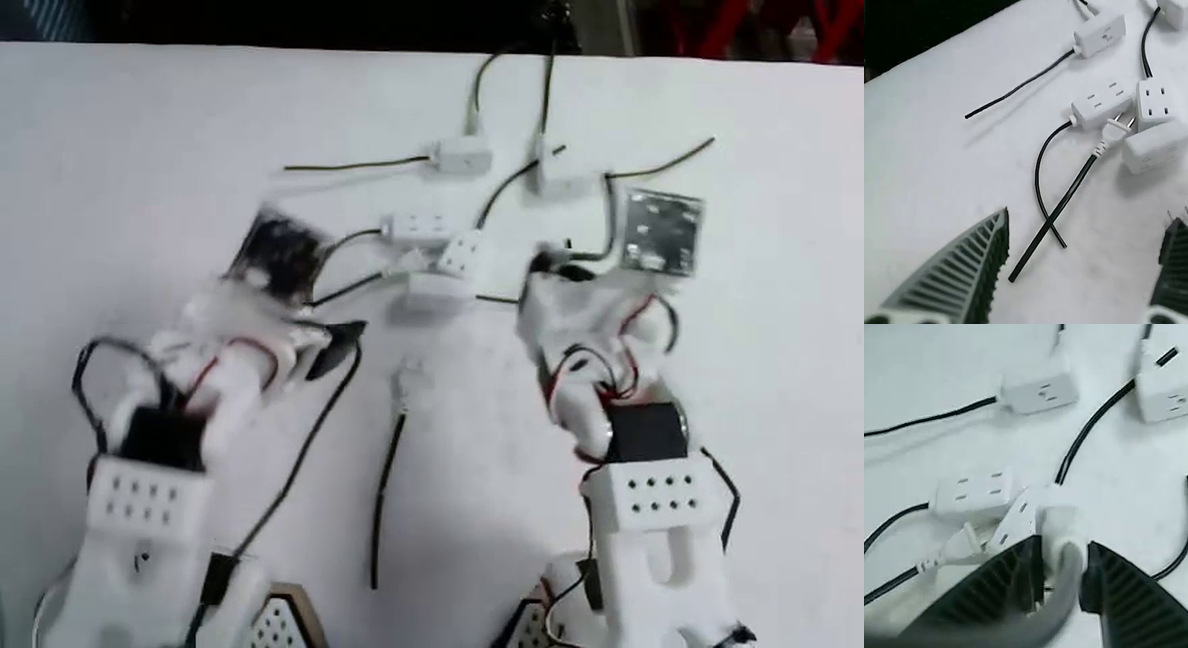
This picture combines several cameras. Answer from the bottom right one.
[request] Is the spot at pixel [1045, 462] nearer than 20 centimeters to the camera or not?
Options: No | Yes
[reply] No
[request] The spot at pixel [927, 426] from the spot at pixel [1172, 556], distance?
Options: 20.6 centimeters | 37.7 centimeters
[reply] 20.6 centimeters
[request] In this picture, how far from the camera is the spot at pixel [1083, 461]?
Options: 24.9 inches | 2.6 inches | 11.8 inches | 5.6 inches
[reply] 11.8 inches
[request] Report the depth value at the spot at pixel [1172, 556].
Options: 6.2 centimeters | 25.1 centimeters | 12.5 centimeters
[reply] 25.1 centimeters
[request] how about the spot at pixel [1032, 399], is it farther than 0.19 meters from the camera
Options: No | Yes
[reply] Yes
